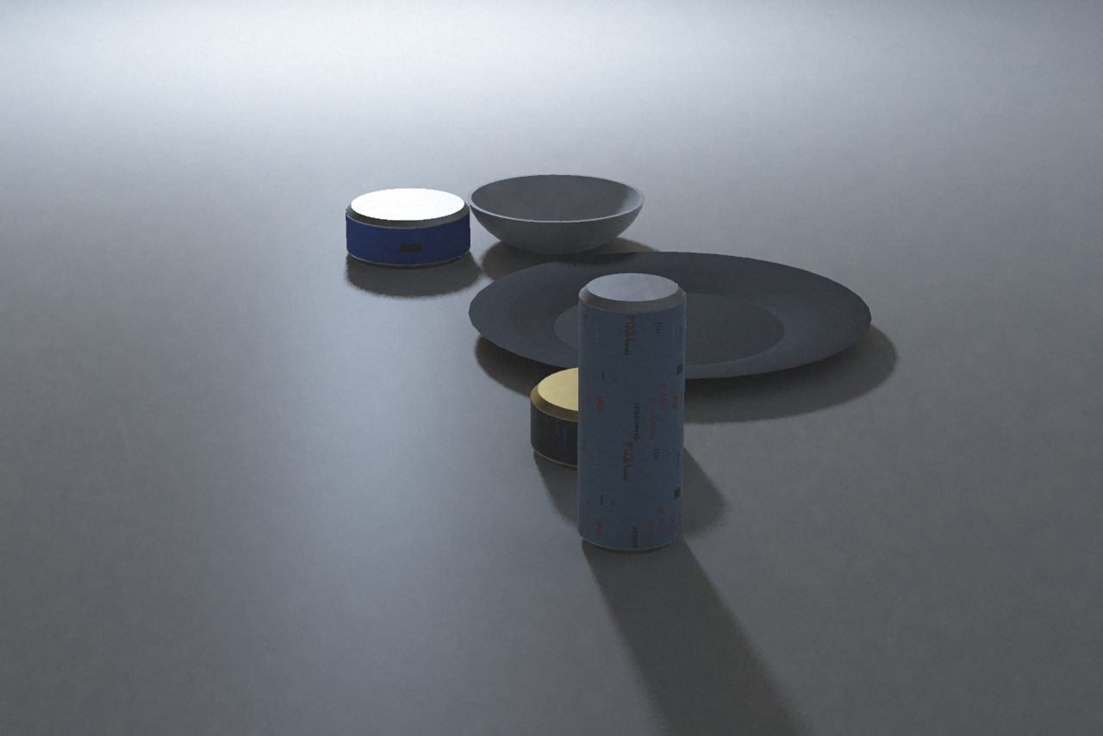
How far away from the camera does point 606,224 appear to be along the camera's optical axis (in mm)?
1766

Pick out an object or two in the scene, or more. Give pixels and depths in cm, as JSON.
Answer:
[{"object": "can", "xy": [408, 228], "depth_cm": 174.9}, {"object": "bowl", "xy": [556, 205], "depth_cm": 186.2}]

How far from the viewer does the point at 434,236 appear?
1756 mm

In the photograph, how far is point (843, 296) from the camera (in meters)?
1.66

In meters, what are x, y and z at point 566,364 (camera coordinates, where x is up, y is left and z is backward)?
(0.002, -0.009, -1.542)

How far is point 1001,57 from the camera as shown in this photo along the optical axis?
2369mm

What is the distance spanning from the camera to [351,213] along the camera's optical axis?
1.77 meters

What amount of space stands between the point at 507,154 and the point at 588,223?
0.30 meters

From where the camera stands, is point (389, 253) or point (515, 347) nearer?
point (515, 347)

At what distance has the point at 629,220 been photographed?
1.78 meters

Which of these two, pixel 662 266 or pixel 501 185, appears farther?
pixel 501 185

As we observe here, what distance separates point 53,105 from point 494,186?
51.9cm

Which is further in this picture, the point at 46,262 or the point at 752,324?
the point at 46,262

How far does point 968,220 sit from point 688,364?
0.39 metres

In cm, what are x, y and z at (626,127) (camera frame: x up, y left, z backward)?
(19.5, -6.1, -212.5)

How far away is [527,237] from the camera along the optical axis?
5.797ft

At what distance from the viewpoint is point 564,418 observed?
1410 millimetres

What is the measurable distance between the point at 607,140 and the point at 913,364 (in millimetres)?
559
